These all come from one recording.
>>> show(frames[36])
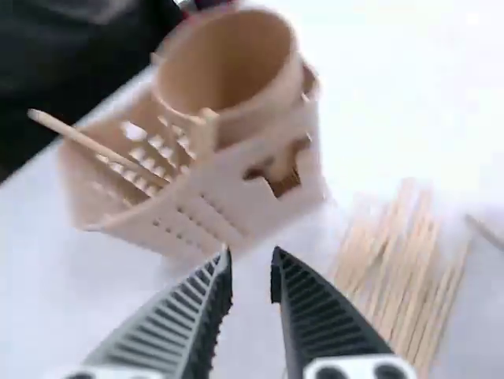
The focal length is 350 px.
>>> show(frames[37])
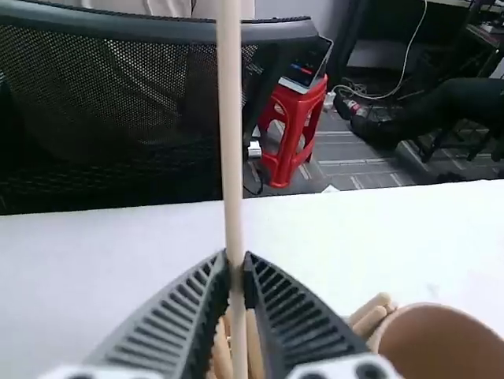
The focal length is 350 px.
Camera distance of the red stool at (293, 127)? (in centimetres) 138.0 centimetres
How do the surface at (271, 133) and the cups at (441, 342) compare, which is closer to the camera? The cups at (441, 342)
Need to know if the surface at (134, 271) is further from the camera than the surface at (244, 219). Nope
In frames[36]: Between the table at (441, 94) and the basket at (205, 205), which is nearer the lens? The basket
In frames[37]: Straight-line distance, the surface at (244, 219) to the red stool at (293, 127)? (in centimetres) 100.0 centimetres
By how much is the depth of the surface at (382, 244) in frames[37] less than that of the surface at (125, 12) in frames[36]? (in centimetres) 7.6 centimetres
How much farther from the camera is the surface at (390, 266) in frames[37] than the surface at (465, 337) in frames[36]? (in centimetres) 15.8 centimetres
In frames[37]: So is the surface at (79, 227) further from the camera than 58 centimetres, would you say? Nope
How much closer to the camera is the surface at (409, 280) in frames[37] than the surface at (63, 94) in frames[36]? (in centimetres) 13.8 centimetres
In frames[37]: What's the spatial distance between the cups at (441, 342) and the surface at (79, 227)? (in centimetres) 35.0 centimetres
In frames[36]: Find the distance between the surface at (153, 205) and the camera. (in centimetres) 23.7 centimetres
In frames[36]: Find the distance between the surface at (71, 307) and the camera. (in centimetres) 38.2 centimetres
